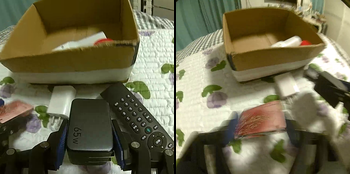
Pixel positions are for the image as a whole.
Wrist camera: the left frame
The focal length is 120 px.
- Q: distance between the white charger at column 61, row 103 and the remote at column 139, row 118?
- The straight-line distance between the white charger at column 61, row 103 and the remote at column 139, row 118 is 120 millimeters.
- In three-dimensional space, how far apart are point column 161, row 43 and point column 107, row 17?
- The estimated distance from point column 107, row 17 to point column 161, row 43 is 147 millimeters.
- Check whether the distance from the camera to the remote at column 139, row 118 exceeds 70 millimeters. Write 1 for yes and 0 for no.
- 1
